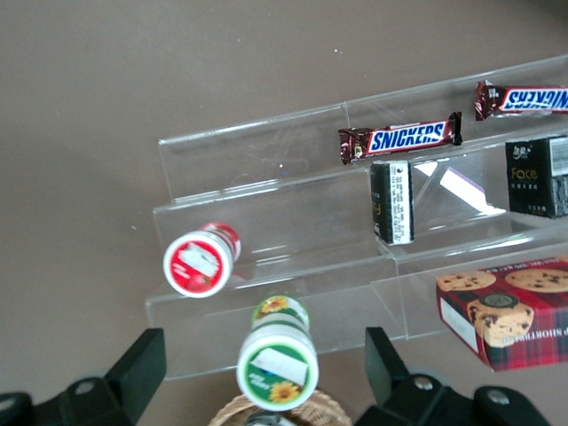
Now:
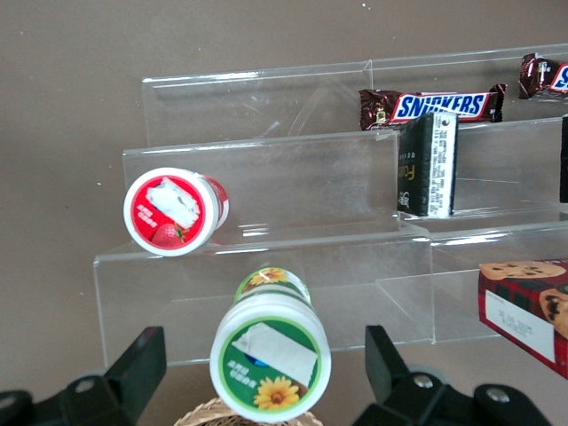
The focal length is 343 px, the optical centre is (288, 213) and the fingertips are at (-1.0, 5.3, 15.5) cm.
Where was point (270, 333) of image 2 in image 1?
[274, 354]
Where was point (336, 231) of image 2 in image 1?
[326, 255]
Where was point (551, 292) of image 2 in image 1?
[474, 303]
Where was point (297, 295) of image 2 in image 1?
[293, 322]
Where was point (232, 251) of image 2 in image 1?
[246, 285]
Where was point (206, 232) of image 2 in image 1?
[225, 277]
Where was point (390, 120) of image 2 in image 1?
[365, 153]
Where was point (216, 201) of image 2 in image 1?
[230, 251]
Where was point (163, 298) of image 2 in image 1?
[199, 321]
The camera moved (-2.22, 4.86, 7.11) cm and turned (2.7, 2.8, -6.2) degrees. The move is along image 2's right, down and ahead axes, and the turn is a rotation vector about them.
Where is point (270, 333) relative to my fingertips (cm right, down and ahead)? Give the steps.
In image 1: (274, 354)
Lens distortion: small
With the camera's turn undone = (274, 354) rotated by (-2.7, -2.8, 6.2) degrees = (240, 371)
Disparity in y = 371 - 333 = 38 px
Pixels from centre = 371 - 213 = 158 px
Depth = (focal length * move down - pixels from centre * move ahead) / disparity = (343 * 4.86 - 158 * 7.11) / 38 = (1666.98 - 1123.38) / 38 = 543.6 / 38 = 14.3 cm
Right of the camera = (x - centre x) * depth / focal length = (270 - 288) * 14.3 / 343 = -0.8 cm
Down from the camera = (y - centre y) * depth / focal length = (333 - 213) * 14.3 / 343 = 5.0 cm
Offset = (right, down, depth) - fingertips = (-0.8, 5.0, 14.3) - (-1.0, 5.3, 15.5) = (0.2, -0.3, -1.2) cm
If I closed now, would that point be between the fingertips? yes
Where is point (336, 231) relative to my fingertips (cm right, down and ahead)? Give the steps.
In image 1: (326, 255)
Lens distortion: small
With the camera's turn undone = (326, 255) rotated by (-2.7, -2.8, 6.2) degrees = (304, 274)
Disparity in y = 274 - 231 = 43 px
Pixels from centre = 274 - 213 = 61 px
Depth = (focal length * move down - pixels from centre * move ahead) / disparity = (343 * 4.86 - 61 * 7.11) / 43 = (1666.98 - 433.71) / 43 = 1233.27 / 43 = 28.7 cm
Right of the camera = (x - centre x) * depth / focal length = (336 - 288) * 28.7 / 343 = 4.0 cm
Down from the camera = (y - centre y) * depth / focal length = (231 - 213) * 28.7 / 343 = 1.5 cm
Offset = (right, down, depth) - fingertips = (4.0, 1.5, 28.7) - (-1.0, 5.3, 15.5) = (5.0, -3.8, 13.2) cm
If I closed now, would that point be between the fingertips? no
